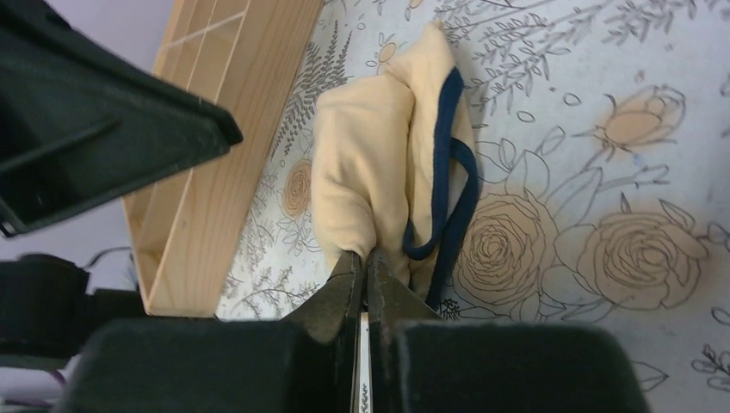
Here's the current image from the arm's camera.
Measured from the camera, the spot at (177, 108) is 122 millimetres away.
From the camera's viewpoint, the closer of the spot at (634, 212) and the spot at (437, 53) is the spot at (634, 212).
Of the spot at (202, 241) and the spot at (515, 157), the shallower in depth is the spot at (515, 157).
Relative to the camera, the spot at (361, 95) sits at a depth of 154 millimetres.
From the viewpoint of this photo, the spot at (459, 210) is 140 millimetres away.
